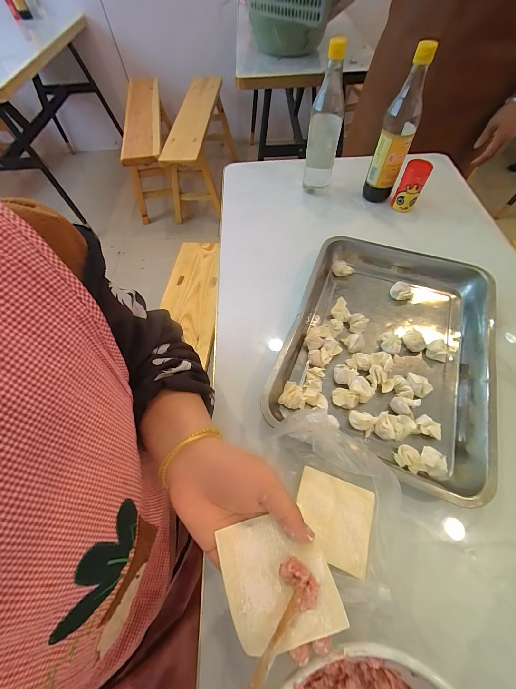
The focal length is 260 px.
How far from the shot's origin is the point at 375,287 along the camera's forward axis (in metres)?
0.465

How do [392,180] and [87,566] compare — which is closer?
[87,566]

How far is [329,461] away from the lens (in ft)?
1.035

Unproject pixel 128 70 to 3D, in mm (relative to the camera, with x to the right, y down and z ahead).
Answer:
(-636, -1342, 1296)

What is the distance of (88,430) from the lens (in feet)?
0.609

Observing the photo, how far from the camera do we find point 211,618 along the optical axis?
0.281m

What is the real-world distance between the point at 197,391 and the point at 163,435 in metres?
0.059

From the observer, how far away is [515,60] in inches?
20.83

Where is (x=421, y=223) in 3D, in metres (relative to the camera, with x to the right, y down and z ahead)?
(0.343, -0.253, 0.554)

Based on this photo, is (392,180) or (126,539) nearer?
(126,539)

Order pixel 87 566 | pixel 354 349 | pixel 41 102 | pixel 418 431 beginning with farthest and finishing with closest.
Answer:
pixel 41 102 > pixel 354 349 > pixel 418 431 > pixel 87 566

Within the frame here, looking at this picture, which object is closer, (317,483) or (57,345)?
(57,345)

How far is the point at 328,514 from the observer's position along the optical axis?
28.2 cm

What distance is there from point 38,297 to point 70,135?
2.028 m

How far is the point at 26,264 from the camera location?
6.40 inches

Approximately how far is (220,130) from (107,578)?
1989 mm

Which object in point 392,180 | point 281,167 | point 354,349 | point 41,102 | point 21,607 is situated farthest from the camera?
point 41,102

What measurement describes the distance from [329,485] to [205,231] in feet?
4.997

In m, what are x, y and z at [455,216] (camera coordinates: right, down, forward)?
(0.395, -0.256, 0.530)

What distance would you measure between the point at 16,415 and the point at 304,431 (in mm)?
270

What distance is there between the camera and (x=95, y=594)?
187 mm

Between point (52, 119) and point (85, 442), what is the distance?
2066mm

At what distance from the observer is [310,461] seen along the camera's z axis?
12.81 inches
